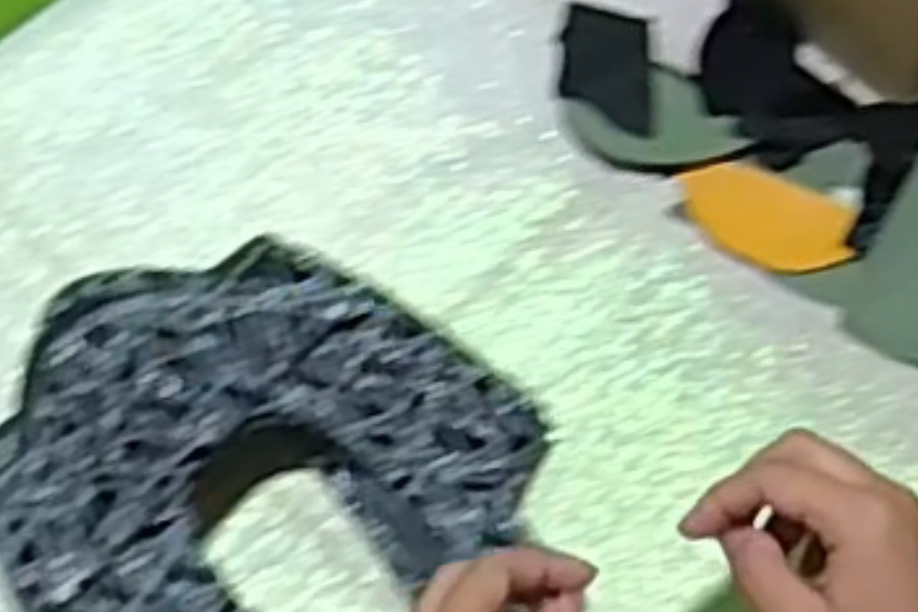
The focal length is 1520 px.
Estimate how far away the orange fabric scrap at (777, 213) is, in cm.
69.4
